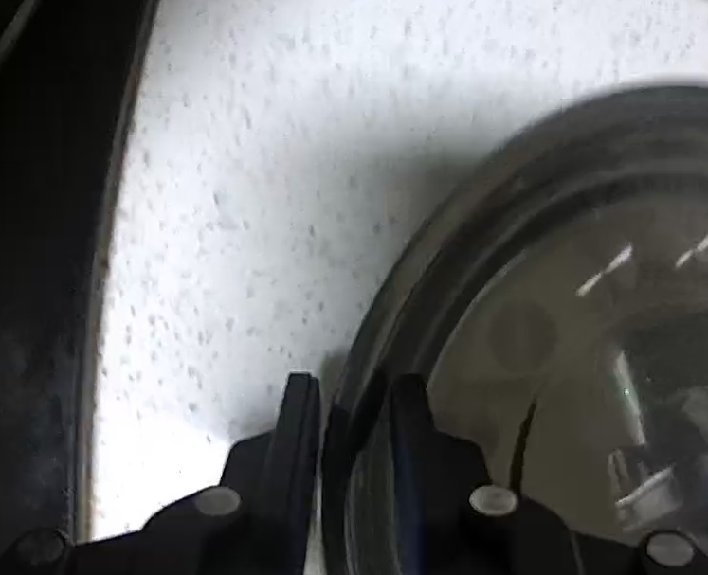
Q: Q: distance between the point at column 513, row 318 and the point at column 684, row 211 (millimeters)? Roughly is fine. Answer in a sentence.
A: The Euclidean distance from the point at column 513, row 318 to the point at column 684, row 211 measures 53mm.
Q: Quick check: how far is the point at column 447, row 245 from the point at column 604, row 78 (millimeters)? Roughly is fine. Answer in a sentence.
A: In the real scene, the point at column 447, row 245 and the point at column 604, row 78 are separated by 86mm, point to point.
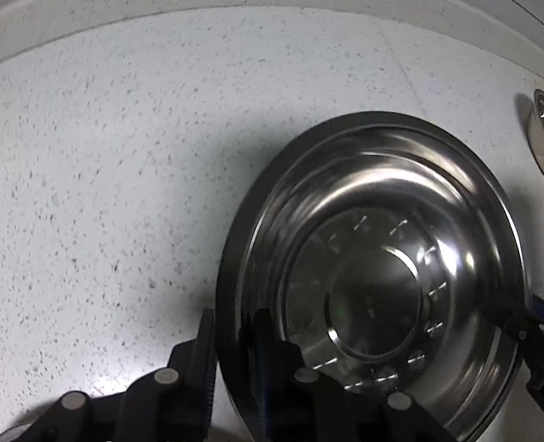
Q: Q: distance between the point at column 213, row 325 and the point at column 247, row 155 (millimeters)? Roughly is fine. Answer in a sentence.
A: The Euclidean distance from the point at column 213, row 325 to the point at column 247, row 155 measures 100mm.
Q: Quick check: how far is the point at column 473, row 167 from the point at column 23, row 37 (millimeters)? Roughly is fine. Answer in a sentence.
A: In the real scene, the point at column 473, row 167 and the point at column 23, row 37 are separated by 332mm, point to point.
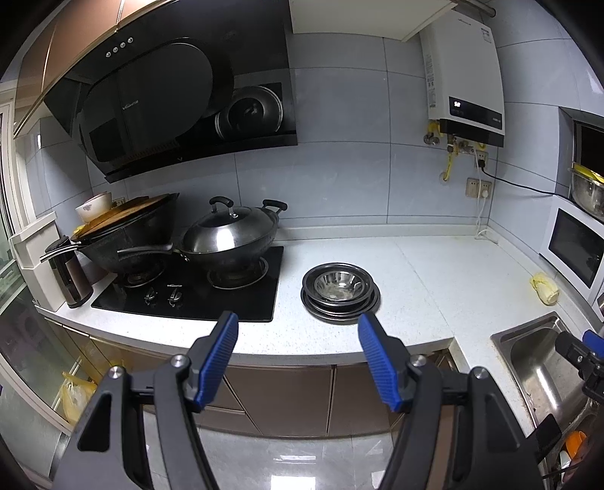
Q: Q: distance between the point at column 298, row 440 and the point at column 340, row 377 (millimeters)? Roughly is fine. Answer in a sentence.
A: The Euclidean distance from the point at column 298, row 440 to the point at column 340, row 377 measures 733mm.
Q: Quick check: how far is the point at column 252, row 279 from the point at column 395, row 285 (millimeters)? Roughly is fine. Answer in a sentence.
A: In the real scene, the point at column 252, row 279 and the point at column 395, row 285 are separated by 381mm, point to point.
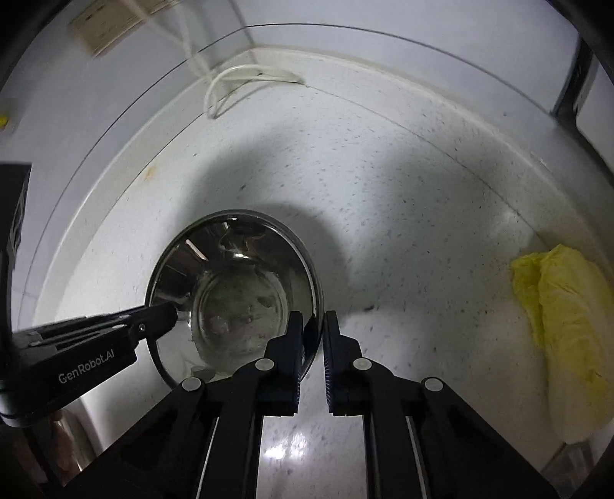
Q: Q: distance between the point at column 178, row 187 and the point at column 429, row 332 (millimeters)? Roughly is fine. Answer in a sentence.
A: The Euclidean distance from the point at column 178, row 187 to the point at column 429, row 332 measures 340mm.
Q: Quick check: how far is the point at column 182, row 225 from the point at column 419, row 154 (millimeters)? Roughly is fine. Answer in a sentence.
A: In the real scene, the point at column 182, row 225 and the point at column 419, row 154 are separated by 288mm, point to point.
